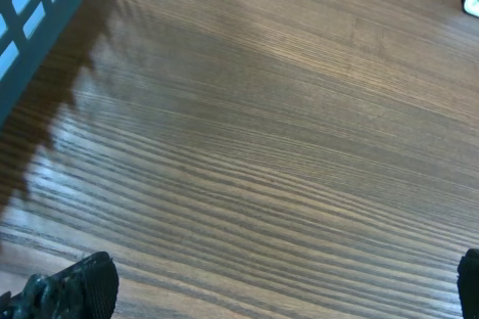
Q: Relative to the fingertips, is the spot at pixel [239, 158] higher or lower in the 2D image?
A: higher
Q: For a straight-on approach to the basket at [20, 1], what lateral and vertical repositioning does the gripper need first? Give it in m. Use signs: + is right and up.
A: -0.159, +0.067
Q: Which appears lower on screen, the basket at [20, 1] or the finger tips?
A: the finger tips
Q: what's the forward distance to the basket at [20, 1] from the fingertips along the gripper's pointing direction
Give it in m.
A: 0.143
